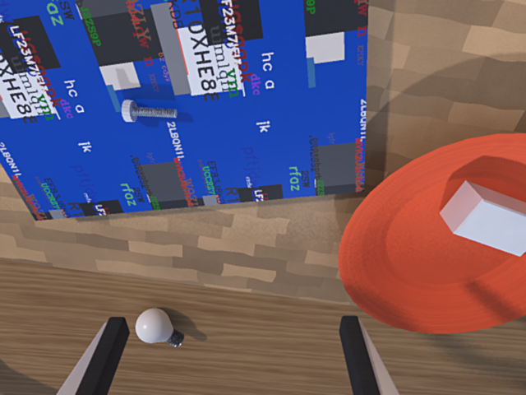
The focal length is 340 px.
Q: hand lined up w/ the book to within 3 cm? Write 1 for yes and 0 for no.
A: 0
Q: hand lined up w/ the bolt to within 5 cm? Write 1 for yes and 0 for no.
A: 0
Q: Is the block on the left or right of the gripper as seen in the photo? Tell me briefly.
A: Right, judging by the image.
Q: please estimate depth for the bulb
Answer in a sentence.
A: I'd say 30.3 cm.
